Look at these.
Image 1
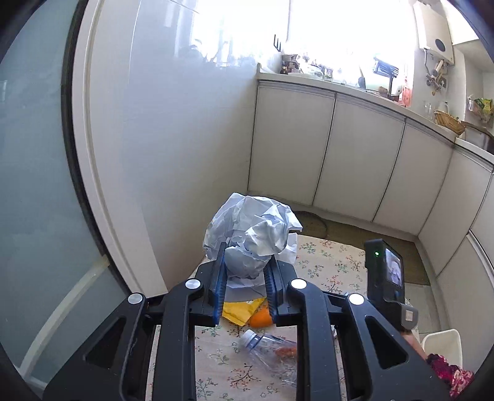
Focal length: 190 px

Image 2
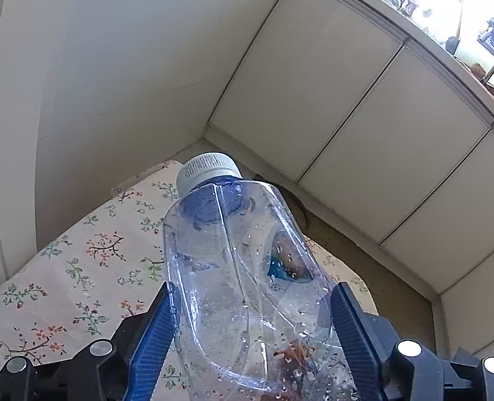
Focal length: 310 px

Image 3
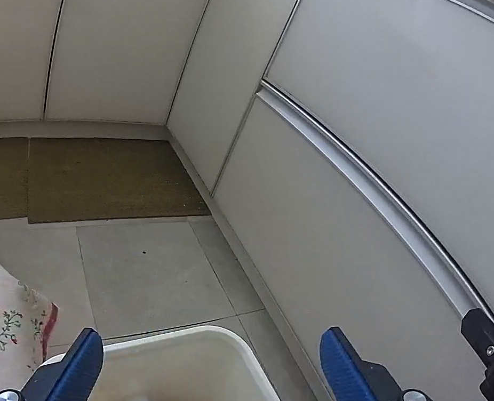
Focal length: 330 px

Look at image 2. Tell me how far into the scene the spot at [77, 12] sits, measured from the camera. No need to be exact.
It's roughly 29 cm from the lens.
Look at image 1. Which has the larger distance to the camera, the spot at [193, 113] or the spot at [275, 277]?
Probably the spot at [193, 113].
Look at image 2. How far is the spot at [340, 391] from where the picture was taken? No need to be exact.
Roughly 10 cm.
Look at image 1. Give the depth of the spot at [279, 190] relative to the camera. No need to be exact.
Around 109 cm.
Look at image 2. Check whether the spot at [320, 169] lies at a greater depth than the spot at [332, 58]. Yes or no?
Yes.
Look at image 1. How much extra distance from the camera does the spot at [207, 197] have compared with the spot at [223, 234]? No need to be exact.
About 57 cm further away.
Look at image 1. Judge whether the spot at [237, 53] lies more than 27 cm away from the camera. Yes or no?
Yes.
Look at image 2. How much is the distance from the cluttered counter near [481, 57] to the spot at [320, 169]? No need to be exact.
I get 91 cm.
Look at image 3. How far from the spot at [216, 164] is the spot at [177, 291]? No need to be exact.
They're about 32 cm apart.
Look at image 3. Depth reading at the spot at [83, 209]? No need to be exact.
Roughly 72 cm from the viewpoint.
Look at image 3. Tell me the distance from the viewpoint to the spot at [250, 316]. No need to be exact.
I'd estimate 68 cm.
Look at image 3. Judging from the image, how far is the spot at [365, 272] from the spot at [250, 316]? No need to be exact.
Estimated: 31 cm.
